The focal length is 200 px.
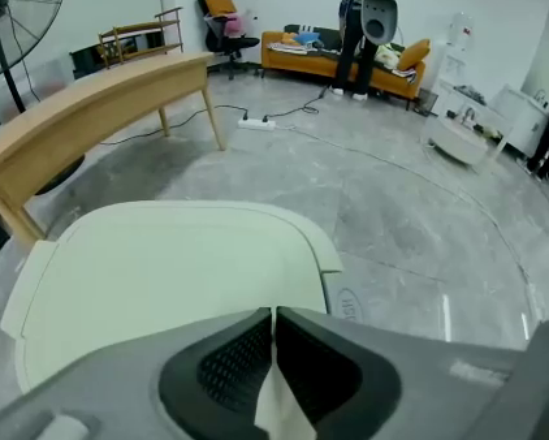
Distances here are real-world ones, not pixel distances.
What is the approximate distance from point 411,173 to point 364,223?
53.6cm

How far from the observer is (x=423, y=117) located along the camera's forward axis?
5.327 ft

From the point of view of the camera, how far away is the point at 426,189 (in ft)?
2.76

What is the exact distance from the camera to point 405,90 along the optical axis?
1.48 metres

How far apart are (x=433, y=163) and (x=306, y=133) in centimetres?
84.4

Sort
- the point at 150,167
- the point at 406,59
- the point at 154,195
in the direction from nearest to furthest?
the point at 154,195
the point at 150,167
the point at 406,59

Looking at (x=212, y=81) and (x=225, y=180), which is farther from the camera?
(x=212, y=81)

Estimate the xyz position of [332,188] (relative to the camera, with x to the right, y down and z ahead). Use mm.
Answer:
(241, -132, 792)

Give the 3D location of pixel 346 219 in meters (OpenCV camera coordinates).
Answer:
(0.262, -0.001, 0.689)

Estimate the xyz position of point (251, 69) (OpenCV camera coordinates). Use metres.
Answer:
(-0.312, -2.070, 2.283)

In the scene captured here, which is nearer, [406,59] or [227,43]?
[406,59]

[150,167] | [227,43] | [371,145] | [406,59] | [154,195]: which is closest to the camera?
[154,195]

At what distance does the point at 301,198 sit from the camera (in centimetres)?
74.0

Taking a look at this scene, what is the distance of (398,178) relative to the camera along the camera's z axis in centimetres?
87.1

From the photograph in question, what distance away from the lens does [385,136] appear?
1179 millimetres

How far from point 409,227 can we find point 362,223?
0.679 feet

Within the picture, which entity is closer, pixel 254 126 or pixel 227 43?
pixel 254 126

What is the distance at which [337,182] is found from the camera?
814mm

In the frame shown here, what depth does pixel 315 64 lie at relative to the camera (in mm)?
1626

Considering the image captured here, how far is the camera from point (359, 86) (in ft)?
5.22

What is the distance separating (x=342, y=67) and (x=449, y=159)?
1.25 metres

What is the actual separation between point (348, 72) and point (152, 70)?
6.049ft

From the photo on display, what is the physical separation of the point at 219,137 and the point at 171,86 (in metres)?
0.38
